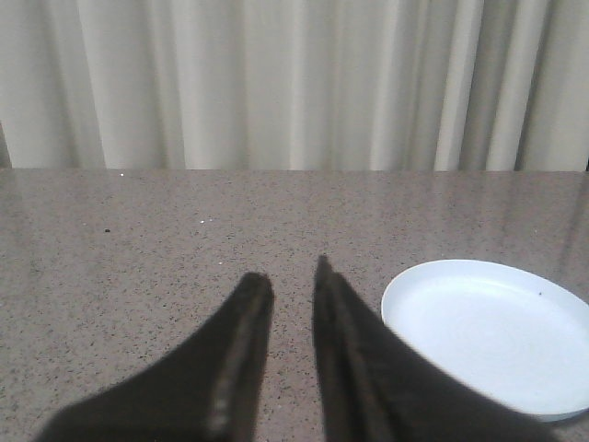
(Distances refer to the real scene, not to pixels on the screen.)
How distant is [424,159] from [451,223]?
201 mm

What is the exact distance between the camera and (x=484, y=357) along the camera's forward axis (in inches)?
14.54

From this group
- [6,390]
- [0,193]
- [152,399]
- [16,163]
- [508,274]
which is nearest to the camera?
[152,399]

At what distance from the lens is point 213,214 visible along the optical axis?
605 millimetres

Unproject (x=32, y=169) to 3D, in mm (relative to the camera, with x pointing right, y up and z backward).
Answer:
(-435, 51, -754)

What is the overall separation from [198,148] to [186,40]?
16.7cm

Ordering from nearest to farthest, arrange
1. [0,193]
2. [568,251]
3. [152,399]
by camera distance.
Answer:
[152,399], [568,251], [0,193]

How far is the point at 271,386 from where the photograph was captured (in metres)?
0.343

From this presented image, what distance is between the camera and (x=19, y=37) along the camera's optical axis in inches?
26.54

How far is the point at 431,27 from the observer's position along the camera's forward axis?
66.9cm

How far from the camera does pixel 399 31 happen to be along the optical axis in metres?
0.651

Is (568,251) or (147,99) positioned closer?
(568,251)

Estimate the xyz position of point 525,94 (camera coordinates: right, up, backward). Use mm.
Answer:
(353, 163, -700)

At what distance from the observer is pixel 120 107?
71.6 centimetres

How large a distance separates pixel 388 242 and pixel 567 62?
42.3 centimetres

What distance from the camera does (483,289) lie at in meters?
0.453

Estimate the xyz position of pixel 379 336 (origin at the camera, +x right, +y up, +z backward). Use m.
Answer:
(0.016, -0.026, -0.085)

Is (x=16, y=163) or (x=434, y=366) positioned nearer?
(x=434, y=366)

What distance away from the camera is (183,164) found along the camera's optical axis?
0.764m

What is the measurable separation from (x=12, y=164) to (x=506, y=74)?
2.618ft

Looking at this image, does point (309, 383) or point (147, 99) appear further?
point (147, 99)

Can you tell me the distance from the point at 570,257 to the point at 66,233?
0.590 metres

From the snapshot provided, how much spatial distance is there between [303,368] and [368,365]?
0.304 metres
